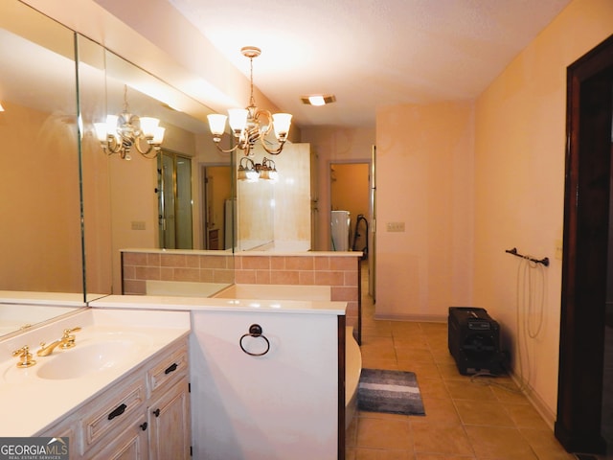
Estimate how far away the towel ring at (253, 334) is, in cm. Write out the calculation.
Endpoints: (254, 323), (254, 356)
Real size ≈ 16.4 cm
Apparent size = 356 - 323 = 33 px
Focal length ≈ 380 px
Depth = focal length * real size / apparent size = 380 * 16.4 / 33 = 188.8 cm
